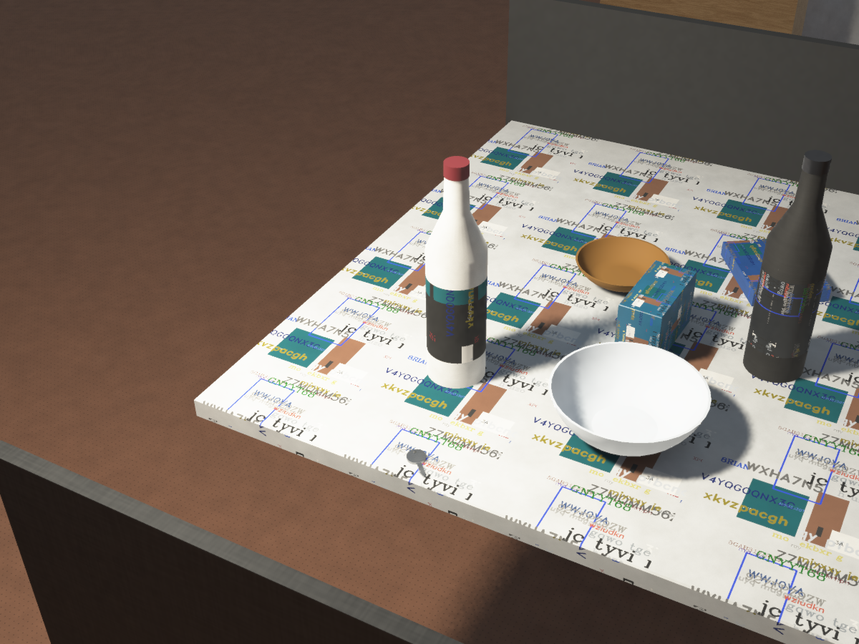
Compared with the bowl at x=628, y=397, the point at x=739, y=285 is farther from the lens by 0.21 m.
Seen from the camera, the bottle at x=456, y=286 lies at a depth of 1.27 m.
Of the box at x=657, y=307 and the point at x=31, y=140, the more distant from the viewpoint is the point at x=31, y=140.
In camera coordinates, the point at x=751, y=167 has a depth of 1.83 m.
